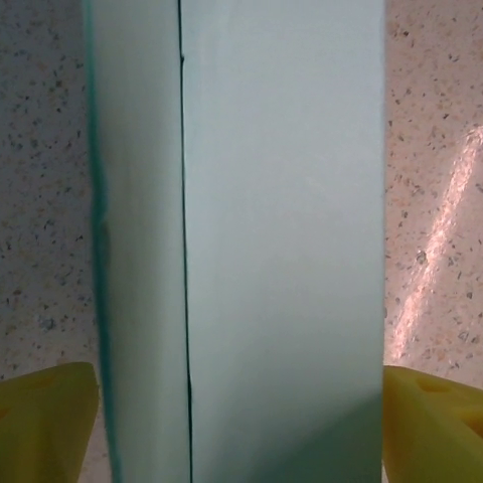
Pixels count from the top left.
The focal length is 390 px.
The gap between the jaw tips and the box near 279,201 is about 47 millimetres.
